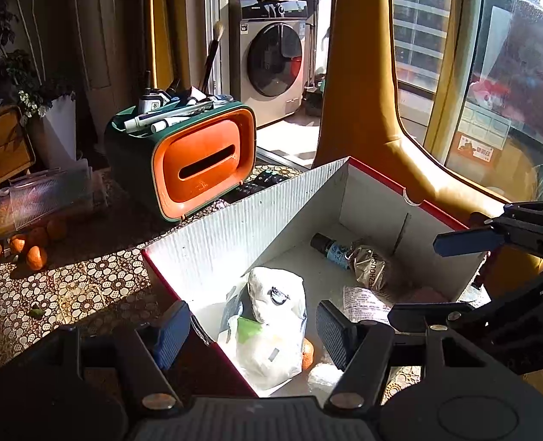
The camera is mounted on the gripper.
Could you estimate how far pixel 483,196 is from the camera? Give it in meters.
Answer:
0.619 m
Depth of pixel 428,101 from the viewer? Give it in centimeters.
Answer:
215.6 cm
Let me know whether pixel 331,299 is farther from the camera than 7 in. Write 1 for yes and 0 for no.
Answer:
1
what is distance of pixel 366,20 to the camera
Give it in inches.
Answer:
20.3 in
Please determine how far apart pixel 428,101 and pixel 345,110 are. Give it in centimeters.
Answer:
198.5 cm
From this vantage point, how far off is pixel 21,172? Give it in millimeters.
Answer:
1220 mm
